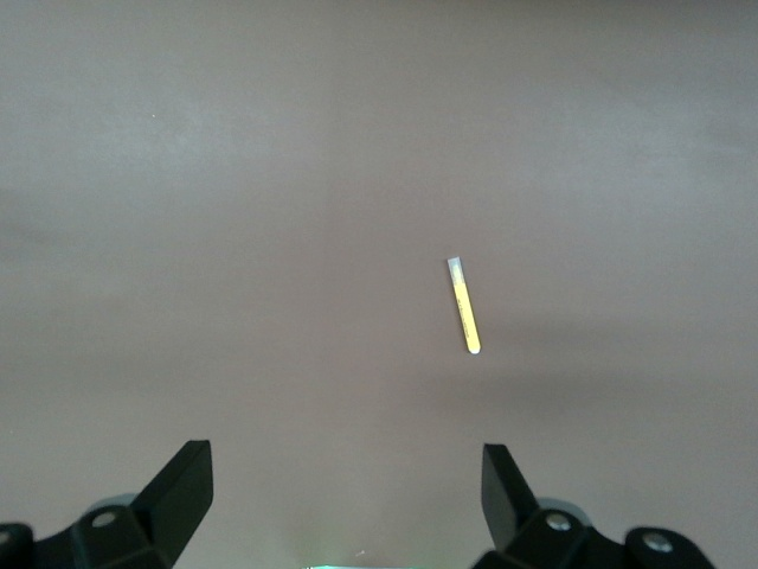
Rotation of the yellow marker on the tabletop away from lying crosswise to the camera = 75°
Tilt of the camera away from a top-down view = 9°
